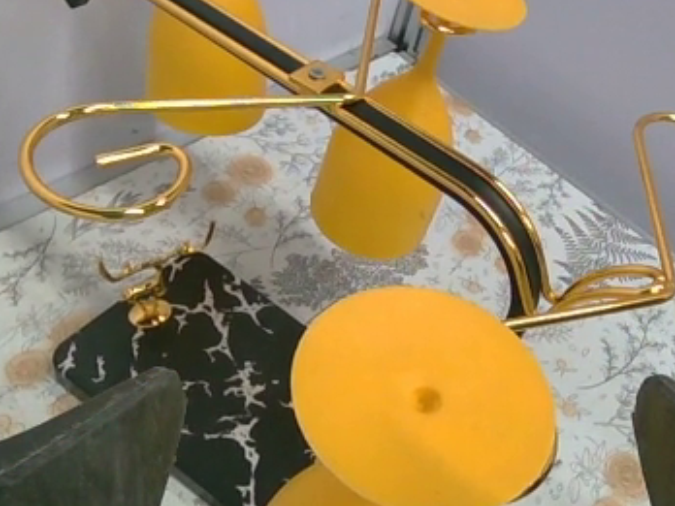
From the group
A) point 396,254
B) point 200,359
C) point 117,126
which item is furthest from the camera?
point 117,126

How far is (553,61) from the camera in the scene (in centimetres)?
78.8

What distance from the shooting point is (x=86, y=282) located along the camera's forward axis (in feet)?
1.884

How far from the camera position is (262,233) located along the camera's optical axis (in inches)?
25.09

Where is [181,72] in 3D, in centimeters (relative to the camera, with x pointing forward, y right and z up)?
(49.8, -9.8, 11.4)

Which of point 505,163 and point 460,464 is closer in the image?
point 460,464

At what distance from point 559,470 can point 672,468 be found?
1.454 ft

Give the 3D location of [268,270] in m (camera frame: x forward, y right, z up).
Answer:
(0.613, -0.054, -0.015)

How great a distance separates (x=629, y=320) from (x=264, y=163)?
1.166ft

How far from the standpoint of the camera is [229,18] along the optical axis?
339 mm

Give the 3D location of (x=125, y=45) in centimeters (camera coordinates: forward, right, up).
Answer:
(61.6, -16.4, 16.1)

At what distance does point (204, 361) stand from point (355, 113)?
267mm

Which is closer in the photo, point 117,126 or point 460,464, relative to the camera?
point 460,464

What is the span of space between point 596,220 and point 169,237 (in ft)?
1.329

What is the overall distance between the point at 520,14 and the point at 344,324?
9.35 inches

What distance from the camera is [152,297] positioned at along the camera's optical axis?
53.4 centimetres

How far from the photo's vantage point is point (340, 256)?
0.634 metres

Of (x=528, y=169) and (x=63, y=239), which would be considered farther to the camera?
(x=528, y=169)

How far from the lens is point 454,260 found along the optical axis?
657 mm

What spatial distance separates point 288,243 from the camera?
24.96 inches

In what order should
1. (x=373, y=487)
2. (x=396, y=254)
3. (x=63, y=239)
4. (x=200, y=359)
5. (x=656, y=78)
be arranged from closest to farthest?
(x=373, y=487)
(x=396, y=254)
(x=200, y=359)
(x=63, y=239)
(x=656, y=78)

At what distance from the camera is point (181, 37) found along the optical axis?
0.485m

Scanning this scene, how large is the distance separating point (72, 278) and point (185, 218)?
0.338 feet
